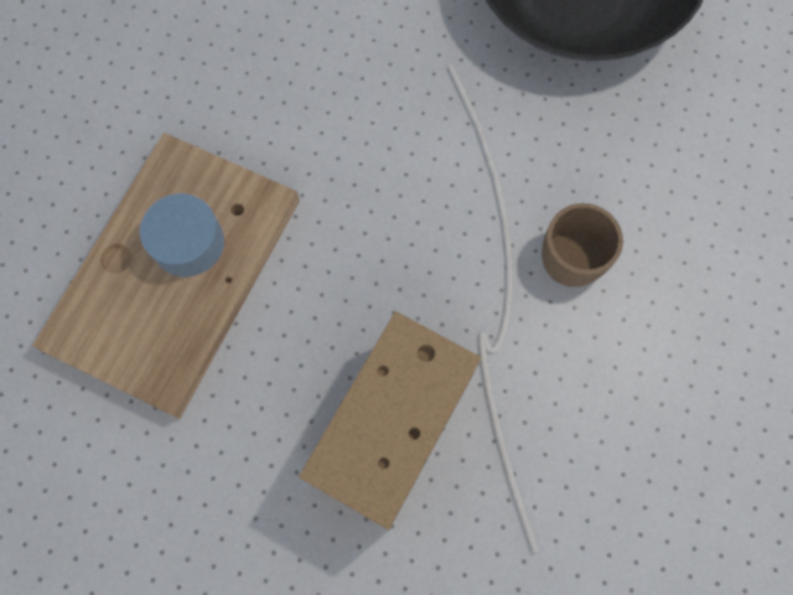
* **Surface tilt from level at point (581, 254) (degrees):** 0
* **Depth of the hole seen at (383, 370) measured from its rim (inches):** 0.2
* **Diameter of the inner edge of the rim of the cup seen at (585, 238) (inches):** 1.8
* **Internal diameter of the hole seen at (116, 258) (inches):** 0.9
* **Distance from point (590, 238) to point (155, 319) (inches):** 12.4
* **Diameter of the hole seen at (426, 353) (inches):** 0.4
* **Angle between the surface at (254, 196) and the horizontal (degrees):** 0
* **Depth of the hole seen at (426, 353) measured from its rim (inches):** 0.3
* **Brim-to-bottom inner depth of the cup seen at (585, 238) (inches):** 1.5
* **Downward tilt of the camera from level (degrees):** 73
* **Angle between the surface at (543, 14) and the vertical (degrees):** 89
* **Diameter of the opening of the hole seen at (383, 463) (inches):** 0.3
